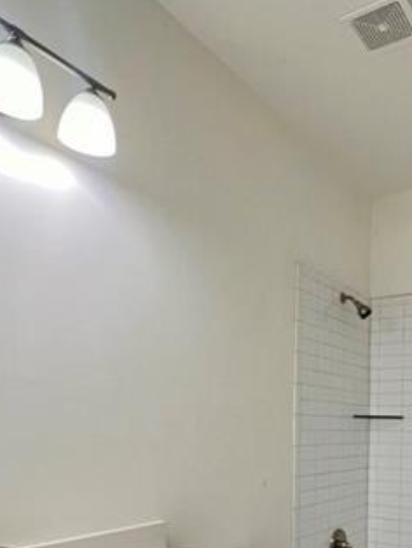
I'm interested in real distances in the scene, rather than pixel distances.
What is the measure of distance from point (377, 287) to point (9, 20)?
2.08 metres

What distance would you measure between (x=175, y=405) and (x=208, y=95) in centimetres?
109

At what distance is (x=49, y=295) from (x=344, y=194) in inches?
73.6

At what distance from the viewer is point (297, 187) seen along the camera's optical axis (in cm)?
256

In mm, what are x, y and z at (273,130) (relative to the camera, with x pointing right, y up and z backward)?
(303, 546, -2459)

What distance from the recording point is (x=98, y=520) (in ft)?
4.67

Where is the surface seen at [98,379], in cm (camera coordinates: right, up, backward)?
(-29, -30, -154)

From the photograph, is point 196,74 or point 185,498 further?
point 196,74

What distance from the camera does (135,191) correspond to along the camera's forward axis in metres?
1.79

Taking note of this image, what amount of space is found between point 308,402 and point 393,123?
48.9 inches

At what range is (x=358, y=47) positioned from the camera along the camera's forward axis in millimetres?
2062

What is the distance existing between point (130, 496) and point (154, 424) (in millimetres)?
231

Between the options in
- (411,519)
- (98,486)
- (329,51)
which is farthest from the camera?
(411,519)

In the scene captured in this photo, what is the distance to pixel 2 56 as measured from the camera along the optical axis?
1.42 meters

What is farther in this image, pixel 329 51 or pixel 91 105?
pixel 329 51

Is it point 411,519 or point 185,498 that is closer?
point 185,498

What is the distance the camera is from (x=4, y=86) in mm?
1417

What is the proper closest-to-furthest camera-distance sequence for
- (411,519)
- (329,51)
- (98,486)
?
(98,486) < (329,51) < (411,519)

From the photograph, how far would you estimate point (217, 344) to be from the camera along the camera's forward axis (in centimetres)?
194

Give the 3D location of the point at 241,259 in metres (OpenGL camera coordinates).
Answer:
(0.15, 0.03, -2.13)

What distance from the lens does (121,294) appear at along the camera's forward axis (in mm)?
1666

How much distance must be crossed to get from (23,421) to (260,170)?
4.63 feet

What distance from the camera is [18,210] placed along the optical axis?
149 centimetres
